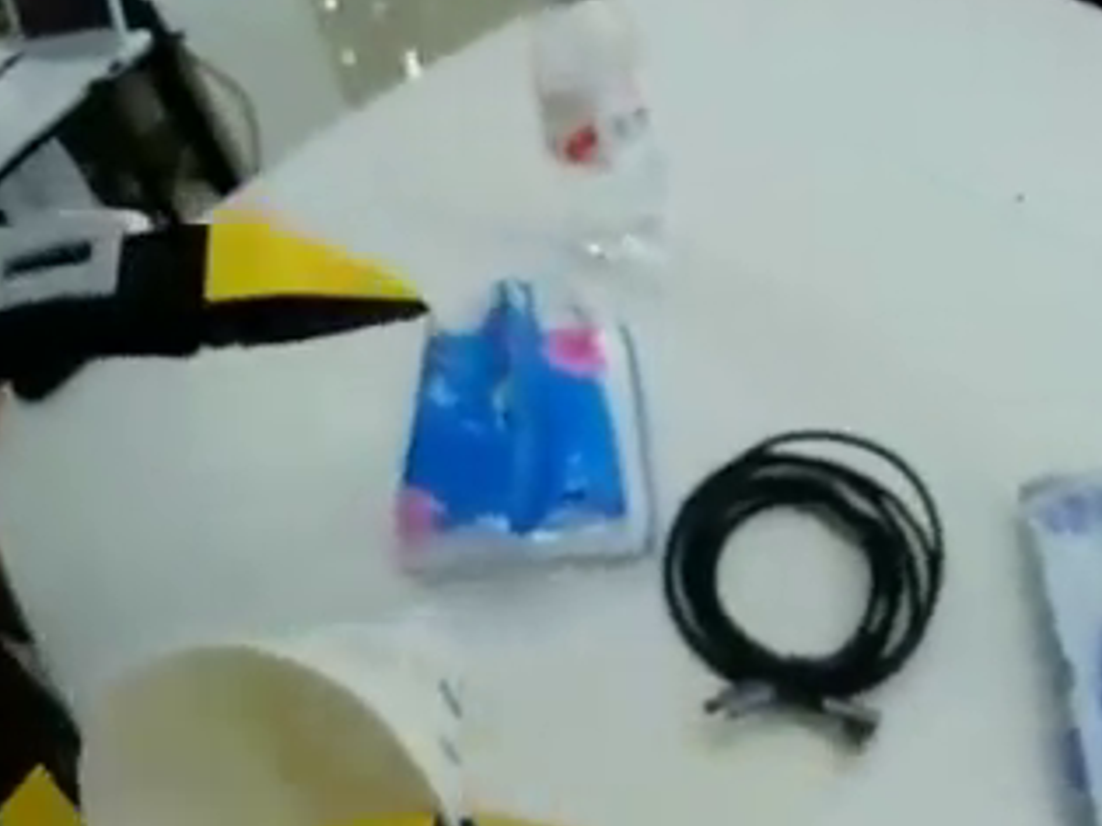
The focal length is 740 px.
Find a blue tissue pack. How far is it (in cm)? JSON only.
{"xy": [526, 453], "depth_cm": 29.3}
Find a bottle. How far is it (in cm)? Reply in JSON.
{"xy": [596, 120], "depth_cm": 31.7}
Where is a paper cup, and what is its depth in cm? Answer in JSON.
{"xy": [232, 750], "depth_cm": 11.9}
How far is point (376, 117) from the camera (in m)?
0.572
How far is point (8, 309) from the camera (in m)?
0.138
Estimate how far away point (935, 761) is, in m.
0.208
